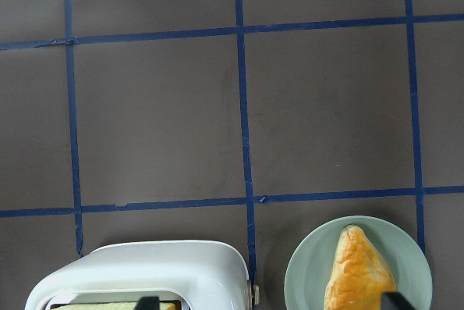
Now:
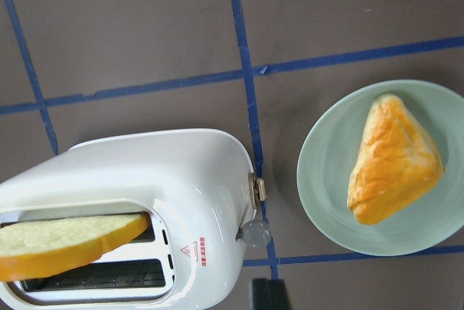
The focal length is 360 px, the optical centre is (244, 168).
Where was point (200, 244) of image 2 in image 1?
out of view
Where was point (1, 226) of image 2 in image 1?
[53, 307]
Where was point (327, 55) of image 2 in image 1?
[309, 193]
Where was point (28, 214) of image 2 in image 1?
[80, 297]
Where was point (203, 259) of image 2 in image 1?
out of view
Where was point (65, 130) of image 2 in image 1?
[92, 232]
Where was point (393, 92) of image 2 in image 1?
[356, 224]
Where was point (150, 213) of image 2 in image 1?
[182, 302]
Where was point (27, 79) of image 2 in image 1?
[71, 189]
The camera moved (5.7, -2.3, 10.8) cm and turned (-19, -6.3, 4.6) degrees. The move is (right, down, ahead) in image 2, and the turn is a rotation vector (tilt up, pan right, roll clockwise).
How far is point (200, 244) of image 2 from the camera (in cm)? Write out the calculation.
In image 1: out of view, so can't triangulate
Estimated depth: about 27.1 cm
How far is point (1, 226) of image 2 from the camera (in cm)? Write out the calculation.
In image 1: (53, 307)
Lens distortion: small
Corrected for the turn = (53, 307) rotated by (19, 6.3, -4.6) degrees = (118, 189)
Disparity in x = 118 - 1 = 117 px
Pixels from centre = 118 - 244 = -126 px
Depth = (focal length * move right - pixels from centre * move ahead) / disparity = (360 * 5.7 - (-126) * 10.8) / 117 = (2052 - (-1360.8)) / 117 = 3412.8 / 117 = 29.2 cm
